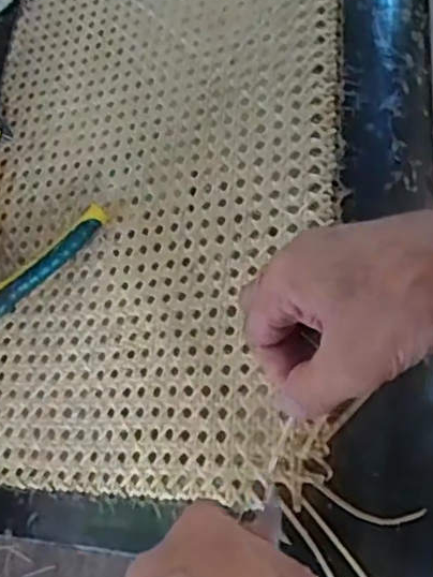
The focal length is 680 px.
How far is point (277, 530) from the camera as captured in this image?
35.7 cm

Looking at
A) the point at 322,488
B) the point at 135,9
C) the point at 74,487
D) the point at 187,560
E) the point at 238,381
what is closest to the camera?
the point at 187,560

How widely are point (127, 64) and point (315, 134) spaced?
18.9 cm

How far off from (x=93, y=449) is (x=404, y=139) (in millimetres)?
284

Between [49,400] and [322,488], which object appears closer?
[322,488]

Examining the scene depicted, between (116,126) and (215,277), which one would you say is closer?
(215,277)

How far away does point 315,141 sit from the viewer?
0.432 m

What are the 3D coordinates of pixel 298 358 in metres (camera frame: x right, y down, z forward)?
(0.042, 0.036, 0.355)

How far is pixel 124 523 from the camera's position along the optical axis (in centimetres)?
41.5

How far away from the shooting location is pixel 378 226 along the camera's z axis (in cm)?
30.8

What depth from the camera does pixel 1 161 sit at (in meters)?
0.556

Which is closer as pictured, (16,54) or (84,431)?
(84,431)

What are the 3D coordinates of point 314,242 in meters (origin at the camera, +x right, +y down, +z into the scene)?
(0.046, -0.022, 0.320)

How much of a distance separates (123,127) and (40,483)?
262 millimetres

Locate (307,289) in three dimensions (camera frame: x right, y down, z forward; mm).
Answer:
(41, 0, 308)

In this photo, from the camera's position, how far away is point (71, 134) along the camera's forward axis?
0.537m

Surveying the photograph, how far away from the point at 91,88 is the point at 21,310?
18.9 cm

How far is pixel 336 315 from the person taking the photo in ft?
0.988

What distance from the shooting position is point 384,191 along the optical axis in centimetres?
42.0

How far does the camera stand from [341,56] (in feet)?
1.476

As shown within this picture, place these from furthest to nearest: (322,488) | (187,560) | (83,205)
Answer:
1. (83,205)
2. (322,488)
3. (187,560)

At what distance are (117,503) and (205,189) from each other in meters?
0.209

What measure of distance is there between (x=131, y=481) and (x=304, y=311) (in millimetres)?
176
